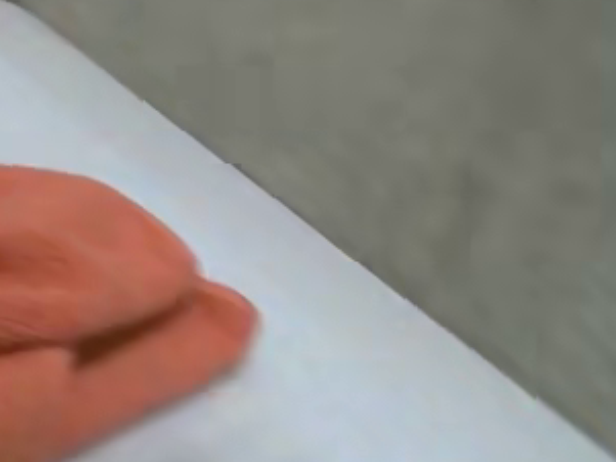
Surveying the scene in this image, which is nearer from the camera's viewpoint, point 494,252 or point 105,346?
point 105,346

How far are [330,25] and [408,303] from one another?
0.850 ft

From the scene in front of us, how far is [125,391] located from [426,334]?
33.7 cm

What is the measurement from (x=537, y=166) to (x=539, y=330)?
130 millimetres

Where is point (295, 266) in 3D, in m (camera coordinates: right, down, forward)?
(-0.011, 0.027, 0.613)

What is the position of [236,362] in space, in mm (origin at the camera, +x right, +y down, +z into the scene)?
(-39, 70, 428)

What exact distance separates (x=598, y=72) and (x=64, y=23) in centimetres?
56.0

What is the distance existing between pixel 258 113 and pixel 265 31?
0.078 metres

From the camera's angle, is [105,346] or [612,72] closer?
[105,346]

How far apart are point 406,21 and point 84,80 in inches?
12.40

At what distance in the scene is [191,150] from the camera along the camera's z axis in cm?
75.6

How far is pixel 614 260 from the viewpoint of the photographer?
64.3 cm

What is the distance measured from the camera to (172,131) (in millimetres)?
777

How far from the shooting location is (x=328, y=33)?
0.738 meters

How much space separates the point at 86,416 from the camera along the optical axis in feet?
1.051

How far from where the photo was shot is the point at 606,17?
2.086 feet

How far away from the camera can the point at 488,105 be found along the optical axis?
0.678 meters

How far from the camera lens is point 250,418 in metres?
0.395

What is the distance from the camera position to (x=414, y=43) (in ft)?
2.306

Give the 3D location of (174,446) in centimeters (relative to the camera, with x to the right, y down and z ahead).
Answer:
(-5.8, 9.3, 34.5)
